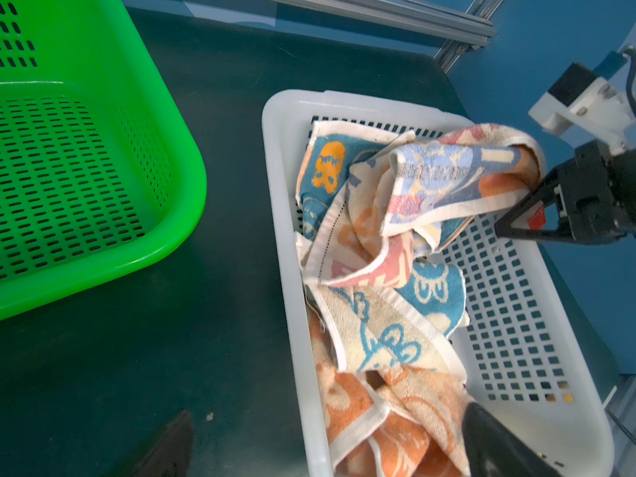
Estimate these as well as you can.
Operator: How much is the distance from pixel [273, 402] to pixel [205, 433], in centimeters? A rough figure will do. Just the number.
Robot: 6
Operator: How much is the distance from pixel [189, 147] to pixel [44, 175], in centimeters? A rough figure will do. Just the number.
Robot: 16
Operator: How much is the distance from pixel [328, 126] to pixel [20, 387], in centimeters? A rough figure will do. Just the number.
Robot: 30
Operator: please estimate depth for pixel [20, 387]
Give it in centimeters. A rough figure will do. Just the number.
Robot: 19
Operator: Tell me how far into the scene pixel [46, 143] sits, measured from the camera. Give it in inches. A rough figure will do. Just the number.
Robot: 10
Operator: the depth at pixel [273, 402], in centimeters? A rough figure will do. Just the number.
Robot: 24
